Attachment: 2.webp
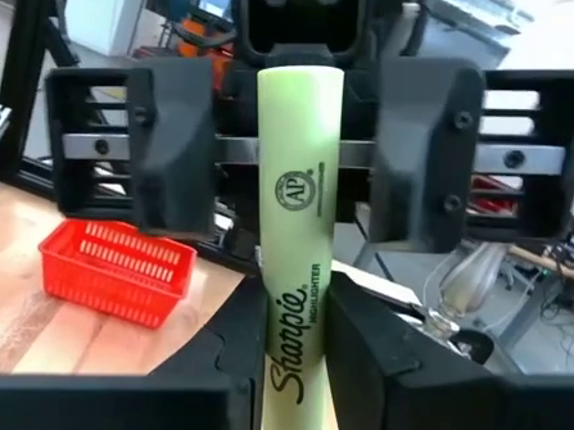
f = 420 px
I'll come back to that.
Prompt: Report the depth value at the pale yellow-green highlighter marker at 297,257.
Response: about 3.5 inches

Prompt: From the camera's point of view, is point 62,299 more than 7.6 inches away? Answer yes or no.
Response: yes

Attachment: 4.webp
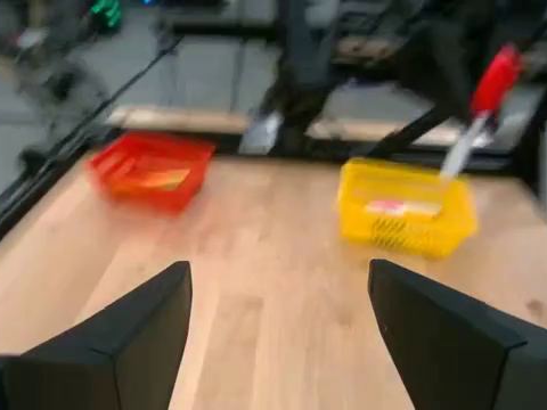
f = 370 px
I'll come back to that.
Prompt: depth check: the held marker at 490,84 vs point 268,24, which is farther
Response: point 268,24

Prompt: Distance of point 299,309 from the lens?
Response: about 15.4 inches

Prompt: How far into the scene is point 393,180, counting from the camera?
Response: about 20.8 inches

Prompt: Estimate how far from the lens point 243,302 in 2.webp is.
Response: about 3.3 inches

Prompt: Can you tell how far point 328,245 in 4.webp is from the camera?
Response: about 18.6 inches

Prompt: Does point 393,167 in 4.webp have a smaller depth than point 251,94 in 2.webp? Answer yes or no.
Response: no

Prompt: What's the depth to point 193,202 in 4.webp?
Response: about 20.8 inches

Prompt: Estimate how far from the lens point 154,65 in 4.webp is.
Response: about 134.5 inches

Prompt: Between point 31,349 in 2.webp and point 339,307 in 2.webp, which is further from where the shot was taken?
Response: point 31,349 in 2.webp

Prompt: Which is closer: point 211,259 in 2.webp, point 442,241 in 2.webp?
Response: point 442,241 in 2.webp

